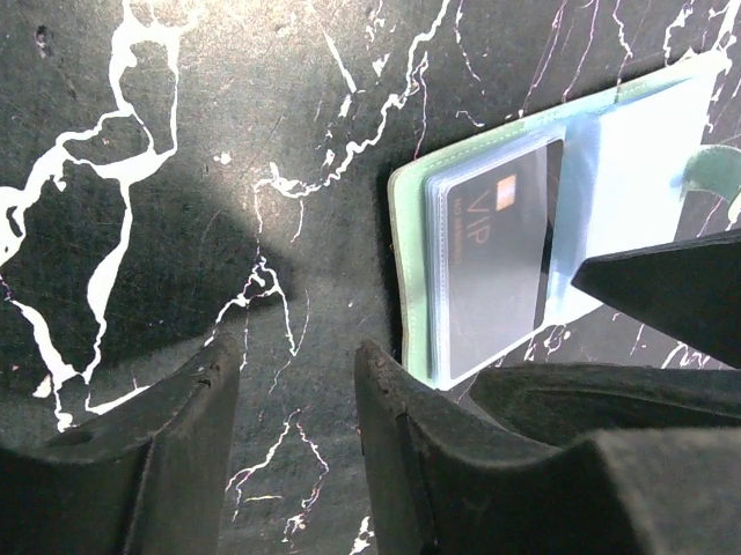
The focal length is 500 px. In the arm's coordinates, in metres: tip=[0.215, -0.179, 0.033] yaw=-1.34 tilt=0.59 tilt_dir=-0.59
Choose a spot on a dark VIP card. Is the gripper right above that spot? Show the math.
Dark VIP card: at (500, 202)
Going straight down, the gripper lands at: (270, 312)
Offset right in the picture ≈ 0.082 m
Offset up in the picture ≈ 0.029 m
Picture right, in the arm's axes = (cos(yaw), sin(yaw)) = (cos(-1.34), sin(-1.34)) = (0.229, -0.973)
Picture up, in the arm's axes = (-sin(yaw), cos(yaw)) = (0.973, 0.229)
Move = offset right × picture right + offset up × picture up = 0.082 × (0.229, -0.973) + 0.029 × (0.973, 0.229) = (0.047, -0.073) m
Target = tip + move = (0.215, -0.179) + (0.047, -0.073) = (0.262, -0.252) m
Length of the move = √(0.047² + (-0.073)²) = 0.087 m
Lined up (within 0.02 m)? 0.087 ≥ 0.02, so no
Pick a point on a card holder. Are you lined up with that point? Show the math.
Card holder: at (637, 161)
Going straight down, the gripper lands at: (270, 312)
Offset right in the picture ≈ 0.155 m
Offset up in the picture ≈ 0.035 m
Picture right, in the arm's axes = (cos(yaw), sin(yaw)) = (cos(-1.34), sin(-1.34)) = (0.229, -0.973)
Picture up, in the arm's axes = (-sin(yaw), cos(yaw)) = (0.973, 0.229)
Move = offset right × picture right + offset up × picture up = 0.155 × (0.229, -0.973) + 0.035 × (0.973, 0.229) = (0.070, -0.143) m
Target = tip + move = (0.215, -0.179) + (0.070, -0.143) = (0.285, -0.322) m
Length of the move = √(0.070² + (-0.143)²) = 0.159 m
Lined up (within 0.02 m)? 0.159 ≥ 0.02, so no
